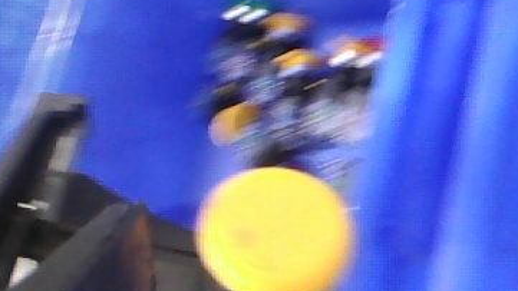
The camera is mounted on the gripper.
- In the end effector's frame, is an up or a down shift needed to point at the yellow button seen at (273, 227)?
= down
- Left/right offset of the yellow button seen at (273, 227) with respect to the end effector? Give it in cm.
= 1.8 to the left
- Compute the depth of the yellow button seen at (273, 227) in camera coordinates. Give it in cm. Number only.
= 18.1
